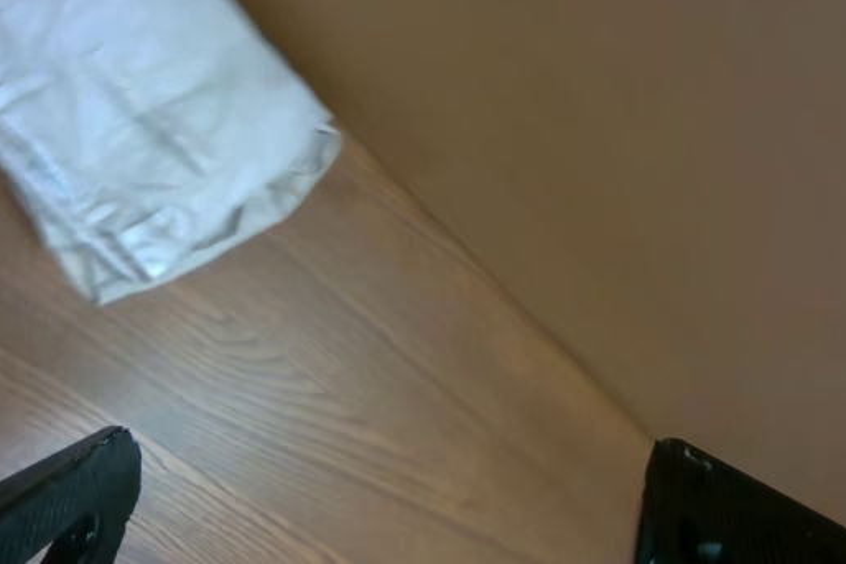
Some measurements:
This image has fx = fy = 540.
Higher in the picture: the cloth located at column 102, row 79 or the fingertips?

the cloth located at column 102, row 79

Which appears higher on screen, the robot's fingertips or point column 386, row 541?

the robot's fingertips

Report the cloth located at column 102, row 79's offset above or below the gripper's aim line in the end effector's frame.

23 mm up

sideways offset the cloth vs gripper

232 mm left

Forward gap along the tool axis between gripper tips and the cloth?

372 mm

